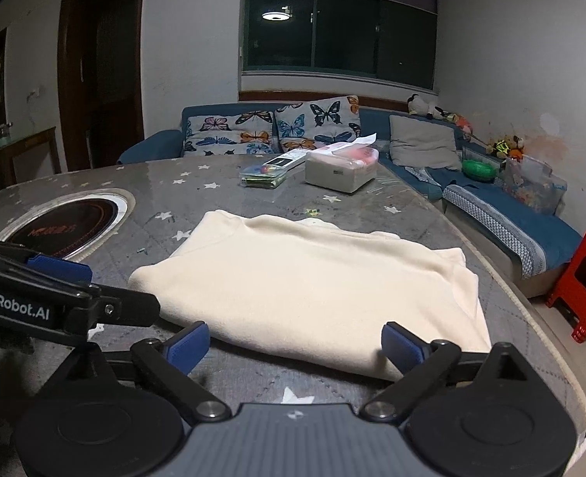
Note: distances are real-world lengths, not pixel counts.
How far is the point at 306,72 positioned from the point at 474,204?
187.4cm

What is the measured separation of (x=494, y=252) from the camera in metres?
1.184

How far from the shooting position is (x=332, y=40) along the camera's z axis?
2.415 meters

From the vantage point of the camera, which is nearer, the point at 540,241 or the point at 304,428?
the point at 304,428

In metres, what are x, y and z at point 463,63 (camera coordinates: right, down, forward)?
(1.655, -1.750, 2.081)

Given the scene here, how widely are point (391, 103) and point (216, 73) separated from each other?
151.2 cm

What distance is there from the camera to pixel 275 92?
2169mm

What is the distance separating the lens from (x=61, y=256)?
0.899 ft

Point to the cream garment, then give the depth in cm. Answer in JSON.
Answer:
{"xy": [314, 281], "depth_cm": 21.5}

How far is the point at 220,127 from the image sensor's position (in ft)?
6.105

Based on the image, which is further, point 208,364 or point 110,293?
point 208,364

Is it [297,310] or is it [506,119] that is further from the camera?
[506,119]

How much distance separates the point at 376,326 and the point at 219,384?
10.5 centimetres

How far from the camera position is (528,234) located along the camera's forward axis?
1.050m

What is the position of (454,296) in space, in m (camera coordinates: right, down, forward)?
(0.130, 0.045, 0.203)

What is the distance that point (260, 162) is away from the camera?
0.592 m

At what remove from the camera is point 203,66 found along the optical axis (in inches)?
72.86

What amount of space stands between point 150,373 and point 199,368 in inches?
4.35
